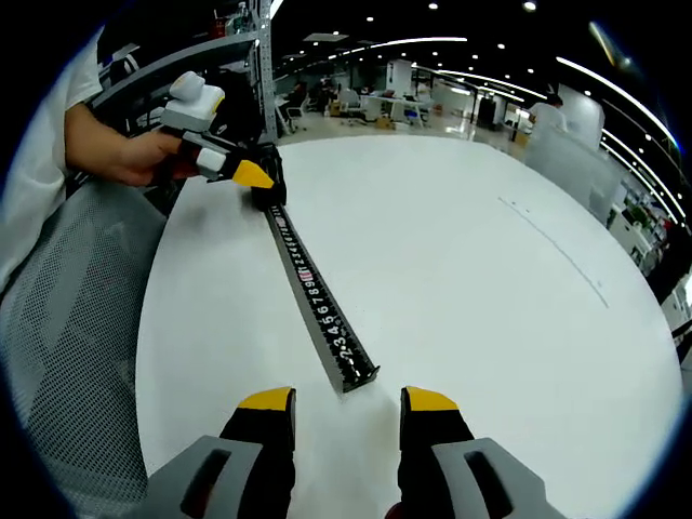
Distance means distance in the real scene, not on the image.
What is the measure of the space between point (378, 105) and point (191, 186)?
4.55 metres

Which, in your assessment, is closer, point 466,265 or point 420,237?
point 466,265

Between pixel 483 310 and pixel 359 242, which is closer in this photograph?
pixel 483 310

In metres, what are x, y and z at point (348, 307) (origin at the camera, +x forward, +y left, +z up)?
(0.181, 0.000, -0.027)

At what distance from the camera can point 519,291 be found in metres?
0.19

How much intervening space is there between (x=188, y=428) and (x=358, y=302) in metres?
0.17

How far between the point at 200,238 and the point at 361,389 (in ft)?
0.90

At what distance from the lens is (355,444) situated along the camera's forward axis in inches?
4.43

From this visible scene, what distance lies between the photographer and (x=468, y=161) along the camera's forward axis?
18.67 inches

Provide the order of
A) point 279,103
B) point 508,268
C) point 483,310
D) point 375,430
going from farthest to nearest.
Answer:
point 279,103 > point 508,268 > point 483,310 > point 375,430

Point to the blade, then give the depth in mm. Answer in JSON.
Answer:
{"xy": [315, 293], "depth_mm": 188}

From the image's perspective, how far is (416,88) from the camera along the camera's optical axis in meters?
3.94

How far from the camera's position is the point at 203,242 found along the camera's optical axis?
25.3cm

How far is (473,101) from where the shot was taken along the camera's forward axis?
3.72 m

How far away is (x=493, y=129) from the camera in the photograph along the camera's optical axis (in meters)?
3.97

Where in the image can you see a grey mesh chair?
(65,358)

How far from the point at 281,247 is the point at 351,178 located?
21.1cm

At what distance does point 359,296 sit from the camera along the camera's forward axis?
188 millimetres

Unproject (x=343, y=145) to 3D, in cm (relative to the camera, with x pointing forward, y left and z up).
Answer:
(54.9, 1.5, 34.7)
